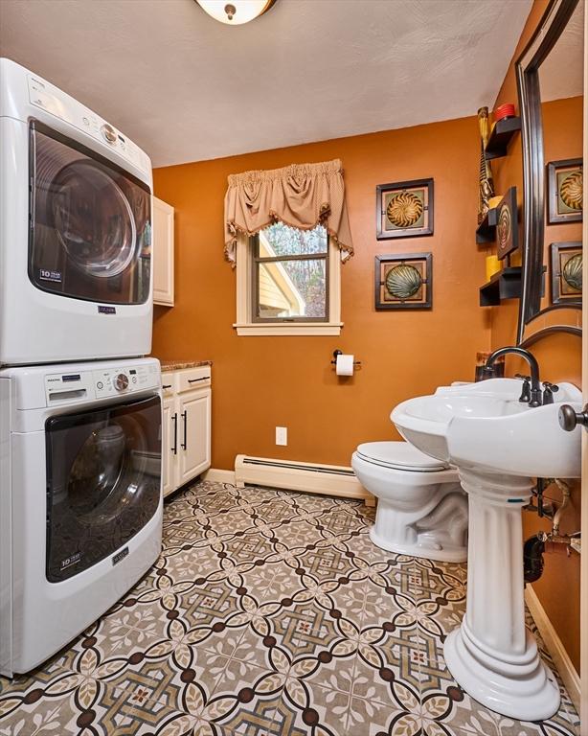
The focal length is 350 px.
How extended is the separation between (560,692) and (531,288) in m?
1.30

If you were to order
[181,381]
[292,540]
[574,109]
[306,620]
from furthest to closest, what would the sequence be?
[181,381], [292,540], [306,620], [574,109]

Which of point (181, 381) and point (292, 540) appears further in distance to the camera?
point (181, 381)

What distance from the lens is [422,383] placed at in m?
2.21

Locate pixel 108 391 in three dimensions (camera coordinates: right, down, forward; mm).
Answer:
(-654, 83, 1245)

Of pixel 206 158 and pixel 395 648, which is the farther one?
pixel 206 158

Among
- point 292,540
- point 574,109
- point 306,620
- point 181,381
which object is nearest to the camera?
point 574,109

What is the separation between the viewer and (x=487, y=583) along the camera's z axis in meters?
1.04

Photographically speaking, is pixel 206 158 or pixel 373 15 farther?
pixel 206 158

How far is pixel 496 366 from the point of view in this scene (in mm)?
1786

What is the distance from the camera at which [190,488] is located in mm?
2482

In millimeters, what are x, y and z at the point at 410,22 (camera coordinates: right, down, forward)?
(483, -1434, 1466)

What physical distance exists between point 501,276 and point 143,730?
198 cm

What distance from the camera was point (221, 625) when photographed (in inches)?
49.5

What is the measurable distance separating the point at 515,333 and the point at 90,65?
240 cm

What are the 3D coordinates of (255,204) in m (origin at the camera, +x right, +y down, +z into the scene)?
(-0.26, -1.09, 2.37)

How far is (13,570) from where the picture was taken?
1.00m

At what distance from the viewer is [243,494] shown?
2.37 m

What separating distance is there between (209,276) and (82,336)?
4.97 ft

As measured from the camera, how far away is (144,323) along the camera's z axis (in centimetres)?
150

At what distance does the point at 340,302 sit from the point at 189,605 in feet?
5.93

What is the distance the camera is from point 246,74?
5.73 ft

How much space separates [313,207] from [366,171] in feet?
1.34
